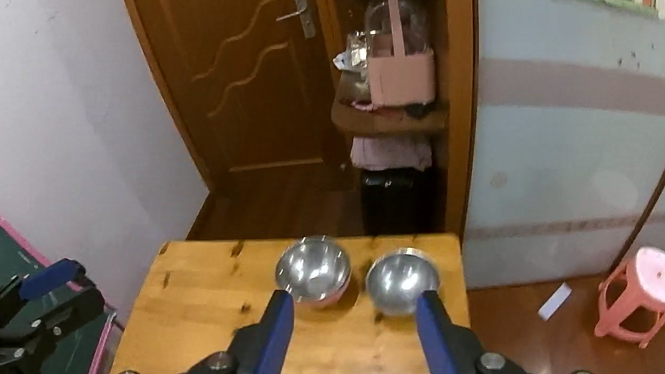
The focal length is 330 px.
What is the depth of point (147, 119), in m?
1.263
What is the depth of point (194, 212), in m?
1.657
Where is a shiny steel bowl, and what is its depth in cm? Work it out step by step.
Pixel: (402, 275)
Edge pixels: (375, 306), (426, 255)
Apparent size = sqrt((426 - 375)^2 + (306 - 255)^2) = 72 px
Real size: about 11.2 cm
Distance from the camera = focal length * real size / apparent size = 330 * 11.2 / 72 = 51.3 cm
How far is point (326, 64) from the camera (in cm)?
125.4
